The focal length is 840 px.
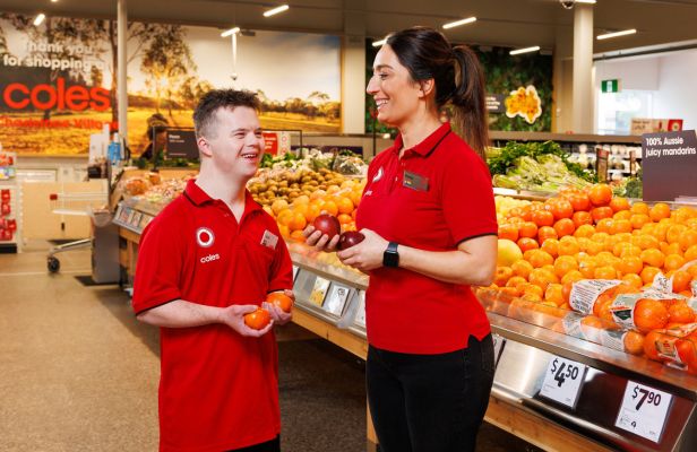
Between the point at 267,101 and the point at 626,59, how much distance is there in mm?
11400

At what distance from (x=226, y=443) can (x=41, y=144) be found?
14729mm

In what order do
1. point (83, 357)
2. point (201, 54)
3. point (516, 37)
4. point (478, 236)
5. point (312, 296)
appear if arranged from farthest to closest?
1. point (516, 37)
2. point (201, 54)
3. point (83, 357)
4. point (312, 296)
5. point (478, 236)

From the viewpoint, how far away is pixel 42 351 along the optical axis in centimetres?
544

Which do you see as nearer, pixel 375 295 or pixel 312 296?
pixel 375 295

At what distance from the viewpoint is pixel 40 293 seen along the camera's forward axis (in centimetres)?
769

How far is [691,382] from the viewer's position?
178cm

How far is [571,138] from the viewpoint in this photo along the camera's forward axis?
1159 centimetres

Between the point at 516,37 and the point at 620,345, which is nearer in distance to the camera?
the point at 620,345

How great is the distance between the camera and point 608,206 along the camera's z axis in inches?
138

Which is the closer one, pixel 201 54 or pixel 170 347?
pixel 170 347

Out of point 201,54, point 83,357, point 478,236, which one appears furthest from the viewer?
point 201,54

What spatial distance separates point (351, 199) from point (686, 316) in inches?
99.3

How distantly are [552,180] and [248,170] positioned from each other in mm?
3111

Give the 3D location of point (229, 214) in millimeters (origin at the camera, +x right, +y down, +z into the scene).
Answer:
(-290, -29, 2031)

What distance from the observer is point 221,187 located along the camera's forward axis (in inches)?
80.4

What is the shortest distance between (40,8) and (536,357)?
15558 millimetres

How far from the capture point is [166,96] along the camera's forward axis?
16.7 m

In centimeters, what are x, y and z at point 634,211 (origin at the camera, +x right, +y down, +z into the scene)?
(114, -6, 335)

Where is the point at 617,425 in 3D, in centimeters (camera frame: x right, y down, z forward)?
(60, 45, 188)

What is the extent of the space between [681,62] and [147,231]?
25.7m

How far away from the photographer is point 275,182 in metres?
5.61

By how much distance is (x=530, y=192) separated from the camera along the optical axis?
4254 mm
